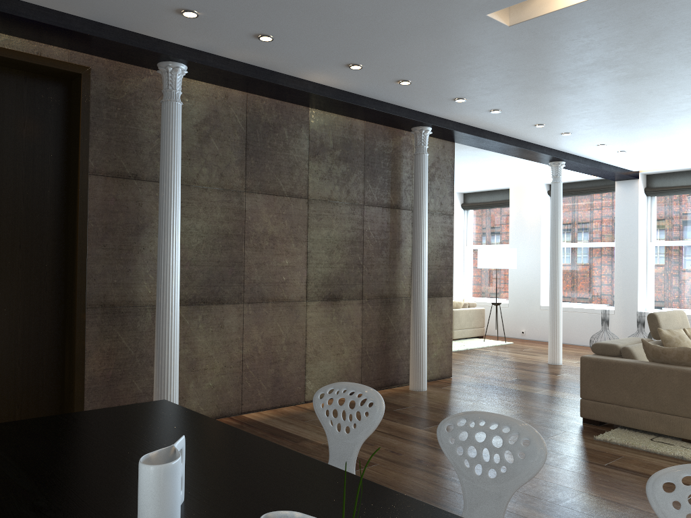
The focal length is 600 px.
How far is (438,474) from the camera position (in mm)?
3884

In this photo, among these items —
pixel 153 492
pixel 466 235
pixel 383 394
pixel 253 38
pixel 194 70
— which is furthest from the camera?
pixel 466 235

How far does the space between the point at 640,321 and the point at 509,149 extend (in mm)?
3886

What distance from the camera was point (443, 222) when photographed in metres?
7.26

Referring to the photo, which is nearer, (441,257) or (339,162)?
(339,162)

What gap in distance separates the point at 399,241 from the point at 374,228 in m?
0.41

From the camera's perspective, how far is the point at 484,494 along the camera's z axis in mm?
1999

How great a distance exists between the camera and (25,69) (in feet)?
14.3

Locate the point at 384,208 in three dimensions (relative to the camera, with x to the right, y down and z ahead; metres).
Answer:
(0.43, -0.55, 6.59)

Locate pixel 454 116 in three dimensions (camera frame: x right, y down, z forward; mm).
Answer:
(1184, -1550, 6499)

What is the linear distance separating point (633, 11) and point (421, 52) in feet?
4.85

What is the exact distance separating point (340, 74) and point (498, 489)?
157 inches

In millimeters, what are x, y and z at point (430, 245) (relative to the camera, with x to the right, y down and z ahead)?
(1014, -164, 7106)

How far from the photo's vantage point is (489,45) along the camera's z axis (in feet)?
14.5

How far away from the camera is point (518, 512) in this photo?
3.30 meters

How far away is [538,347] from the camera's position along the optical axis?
10.5 meters

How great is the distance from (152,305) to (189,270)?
43cm

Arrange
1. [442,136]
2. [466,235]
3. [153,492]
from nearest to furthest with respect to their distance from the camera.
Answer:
[153,492] → [442,136] → [466,235]

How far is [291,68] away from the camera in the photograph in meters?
5.01

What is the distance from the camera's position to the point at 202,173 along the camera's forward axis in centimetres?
511

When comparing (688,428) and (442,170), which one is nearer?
(688,428)

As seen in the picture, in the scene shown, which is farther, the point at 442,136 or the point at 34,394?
the point at 442,136

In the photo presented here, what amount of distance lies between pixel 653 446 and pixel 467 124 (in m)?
3.87
